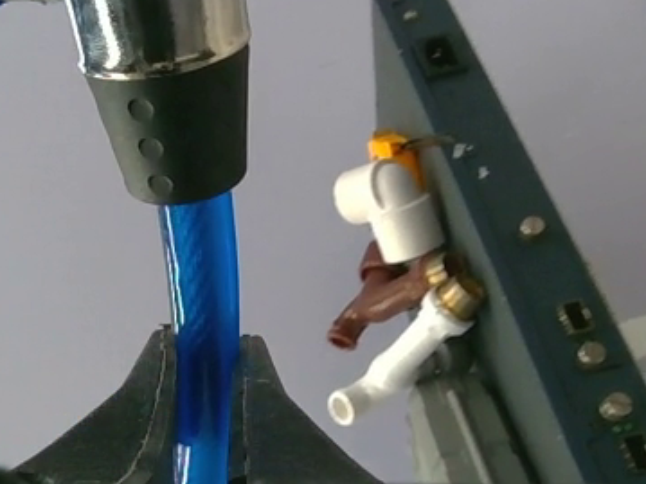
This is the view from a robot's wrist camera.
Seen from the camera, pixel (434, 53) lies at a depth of 42.9 cm.
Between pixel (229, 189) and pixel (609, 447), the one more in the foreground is pixel (229, 189).
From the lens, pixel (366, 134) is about 71.3 cm away.
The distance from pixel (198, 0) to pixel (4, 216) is 63.1 cm.
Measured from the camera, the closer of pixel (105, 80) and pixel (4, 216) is pixel (105, 80).
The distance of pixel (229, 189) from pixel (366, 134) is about 61.2 cm.
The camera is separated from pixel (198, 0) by 9.4 cm.
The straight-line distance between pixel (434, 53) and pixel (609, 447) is 24.0 cm.
